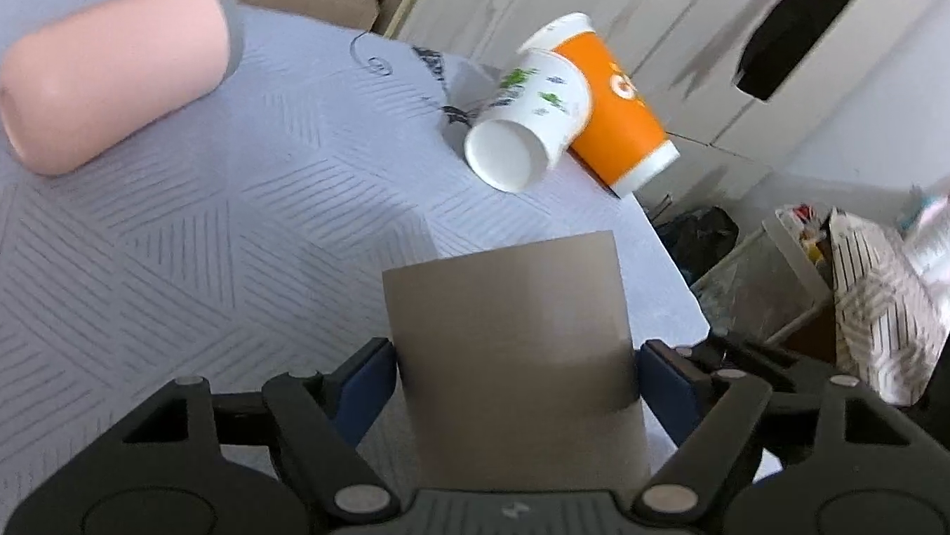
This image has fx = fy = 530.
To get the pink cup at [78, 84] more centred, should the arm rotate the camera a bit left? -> Yes
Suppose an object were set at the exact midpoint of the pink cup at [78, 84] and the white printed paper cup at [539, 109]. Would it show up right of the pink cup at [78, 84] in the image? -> Yes
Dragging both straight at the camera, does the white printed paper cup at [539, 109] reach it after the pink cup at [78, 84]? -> Yes
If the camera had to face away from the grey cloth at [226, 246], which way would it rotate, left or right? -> Right
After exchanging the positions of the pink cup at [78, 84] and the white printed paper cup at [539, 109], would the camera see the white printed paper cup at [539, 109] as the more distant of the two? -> No
